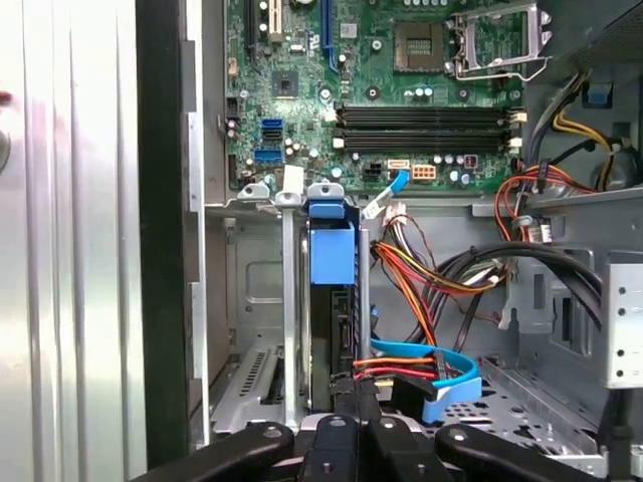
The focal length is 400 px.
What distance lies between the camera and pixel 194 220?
0.18 m

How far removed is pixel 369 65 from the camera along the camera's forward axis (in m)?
0.33

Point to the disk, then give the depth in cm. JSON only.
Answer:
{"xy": [332, 311], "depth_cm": 19.6}

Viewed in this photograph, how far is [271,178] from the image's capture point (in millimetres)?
327

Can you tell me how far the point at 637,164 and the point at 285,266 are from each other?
326 mm

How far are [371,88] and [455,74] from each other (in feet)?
0.23

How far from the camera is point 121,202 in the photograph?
34.6 centimetres

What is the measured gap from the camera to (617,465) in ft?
0.61

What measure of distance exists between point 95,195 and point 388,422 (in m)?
0.33

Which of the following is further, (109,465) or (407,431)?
(109,465)

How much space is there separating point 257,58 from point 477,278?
25.5cm

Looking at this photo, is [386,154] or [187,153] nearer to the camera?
[187,153]

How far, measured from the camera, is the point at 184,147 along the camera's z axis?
17.5 cm

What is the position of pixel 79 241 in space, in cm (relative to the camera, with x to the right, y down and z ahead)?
(-21.2, -0.4, 34.6)

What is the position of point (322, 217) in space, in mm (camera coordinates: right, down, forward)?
(0, -13, 188)

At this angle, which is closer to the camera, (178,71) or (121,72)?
(178,71)

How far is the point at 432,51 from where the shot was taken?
32.4cm

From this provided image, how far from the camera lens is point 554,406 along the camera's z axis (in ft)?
0.86
